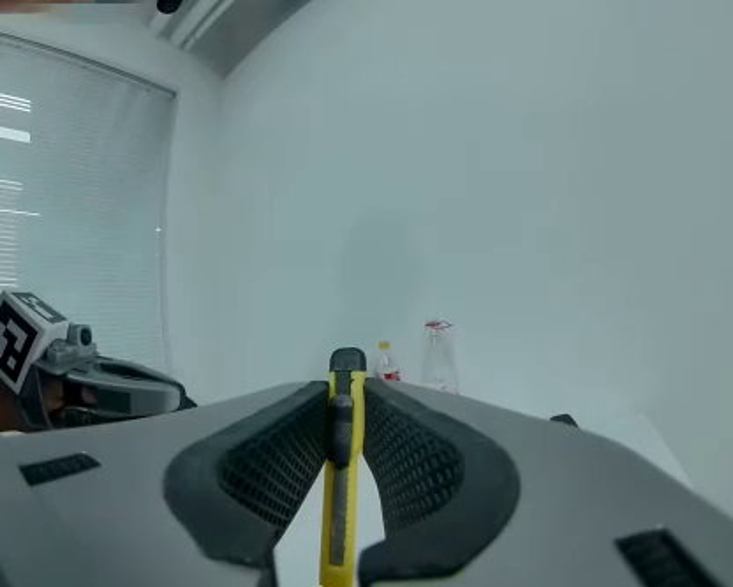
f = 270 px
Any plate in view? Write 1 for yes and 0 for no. 0
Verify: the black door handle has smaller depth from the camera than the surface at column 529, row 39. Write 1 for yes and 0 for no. I'd need a view that shows the black door handle, and this one doesn't.
